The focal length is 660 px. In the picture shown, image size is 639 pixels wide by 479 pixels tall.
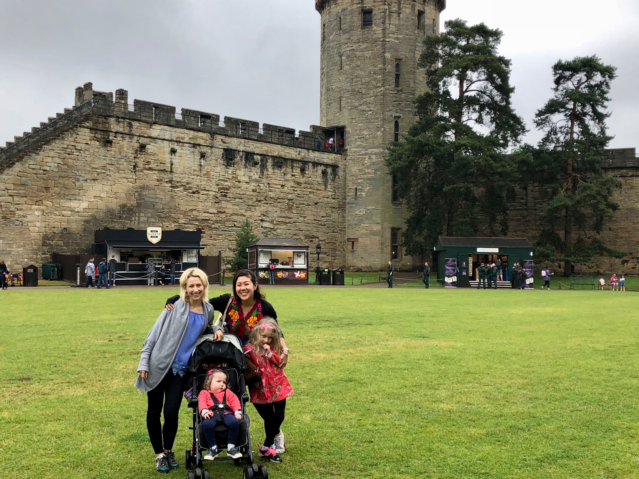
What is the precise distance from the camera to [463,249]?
106ft

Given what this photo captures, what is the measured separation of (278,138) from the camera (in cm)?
3960

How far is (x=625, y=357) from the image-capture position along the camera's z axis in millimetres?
8791

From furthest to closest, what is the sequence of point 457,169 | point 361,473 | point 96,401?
point 457,169 > point 96,401 > point 361,473

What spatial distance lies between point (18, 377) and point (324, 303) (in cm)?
1137

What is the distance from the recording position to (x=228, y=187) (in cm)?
3740

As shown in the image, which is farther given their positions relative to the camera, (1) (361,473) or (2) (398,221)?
(2) (398,221)

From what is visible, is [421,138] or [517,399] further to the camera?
[421,138]

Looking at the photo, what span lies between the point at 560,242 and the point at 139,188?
23307 mm

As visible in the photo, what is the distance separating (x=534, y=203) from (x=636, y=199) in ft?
19.2

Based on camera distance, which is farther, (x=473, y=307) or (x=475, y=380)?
(x=473, y=307)

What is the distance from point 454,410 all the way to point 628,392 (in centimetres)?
201

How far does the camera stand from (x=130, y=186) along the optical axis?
33.5 m

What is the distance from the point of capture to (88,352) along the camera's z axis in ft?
29.3

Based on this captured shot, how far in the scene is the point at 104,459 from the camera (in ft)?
15.5

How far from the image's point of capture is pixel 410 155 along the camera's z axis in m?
36.3

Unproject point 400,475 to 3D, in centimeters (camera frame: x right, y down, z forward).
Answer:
(54, 157, 441)

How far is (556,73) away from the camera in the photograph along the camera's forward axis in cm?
3719

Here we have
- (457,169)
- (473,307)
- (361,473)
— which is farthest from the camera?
(457,169)

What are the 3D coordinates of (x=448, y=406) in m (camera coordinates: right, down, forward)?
(1.20, 1.55, 6.18)

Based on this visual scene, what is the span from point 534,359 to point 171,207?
28608mm

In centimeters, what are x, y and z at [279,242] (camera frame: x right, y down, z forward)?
(-190, 14, 3155)

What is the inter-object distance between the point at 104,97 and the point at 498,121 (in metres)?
21.5
